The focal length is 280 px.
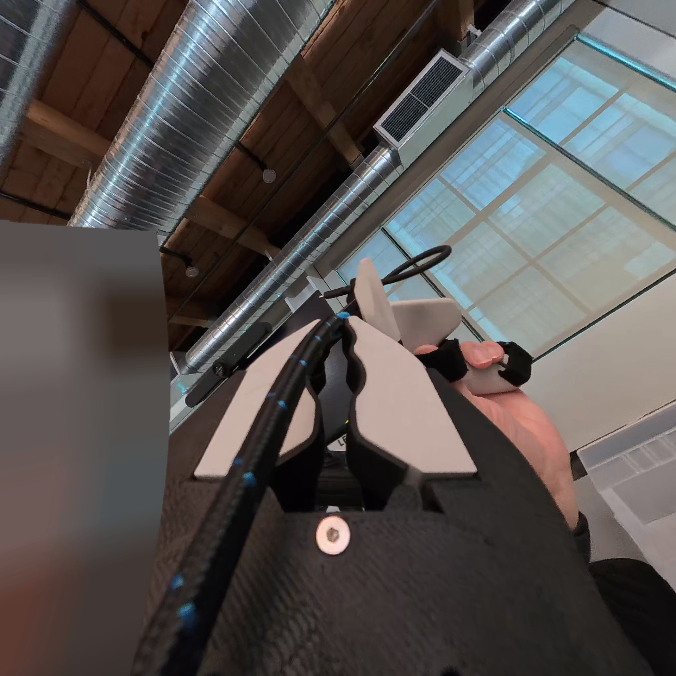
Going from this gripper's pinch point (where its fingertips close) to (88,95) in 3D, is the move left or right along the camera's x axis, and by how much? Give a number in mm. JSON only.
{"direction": "left", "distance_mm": 1497}

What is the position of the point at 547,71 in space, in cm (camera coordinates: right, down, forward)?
(193.8, -246.5, 262.5)

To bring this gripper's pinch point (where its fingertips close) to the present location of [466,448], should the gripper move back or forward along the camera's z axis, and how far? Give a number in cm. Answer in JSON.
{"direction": "back", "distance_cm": 7.6}

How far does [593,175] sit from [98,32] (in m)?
3.59

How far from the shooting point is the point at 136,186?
1563 mm

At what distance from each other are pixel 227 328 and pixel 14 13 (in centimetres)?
234.3

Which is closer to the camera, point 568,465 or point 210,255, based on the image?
point 568,465

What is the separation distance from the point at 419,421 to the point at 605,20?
4.19 metres

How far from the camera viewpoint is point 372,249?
328.9 centimetres

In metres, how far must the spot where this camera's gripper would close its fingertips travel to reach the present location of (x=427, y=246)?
3.17

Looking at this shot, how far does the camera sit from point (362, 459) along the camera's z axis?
0.07m

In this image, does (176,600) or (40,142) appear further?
(40,142)

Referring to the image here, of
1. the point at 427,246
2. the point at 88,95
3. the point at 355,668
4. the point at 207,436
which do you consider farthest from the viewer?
the point at 427,246

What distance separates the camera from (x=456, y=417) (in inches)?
3.06

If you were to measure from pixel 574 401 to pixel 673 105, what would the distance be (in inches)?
95.86

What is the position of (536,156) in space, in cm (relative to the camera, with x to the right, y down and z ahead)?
(183.4, -167.5, 261.7)

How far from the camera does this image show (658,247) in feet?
7.19

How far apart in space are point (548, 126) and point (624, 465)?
3.42 metres

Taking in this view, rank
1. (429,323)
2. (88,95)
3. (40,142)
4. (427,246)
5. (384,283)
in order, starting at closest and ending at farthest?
(429,323)
(384,283)
(40,142)
(88,95)
(427,246)

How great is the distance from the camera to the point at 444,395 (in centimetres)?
8.5

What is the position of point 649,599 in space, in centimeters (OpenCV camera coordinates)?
(29.5, 24.7, 26.8)

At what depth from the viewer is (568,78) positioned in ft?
8.34

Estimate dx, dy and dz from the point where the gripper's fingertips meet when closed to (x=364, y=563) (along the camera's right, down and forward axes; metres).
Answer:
(0.006, 0.044, -0.098)

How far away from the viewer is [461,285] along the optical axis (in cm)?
282.7

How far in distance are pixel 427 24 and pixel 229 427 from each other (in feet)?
12.04

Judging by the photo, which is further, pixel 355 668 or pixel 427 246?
pixel 427 246

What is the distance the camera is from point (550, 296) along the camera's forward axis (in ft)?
8.15
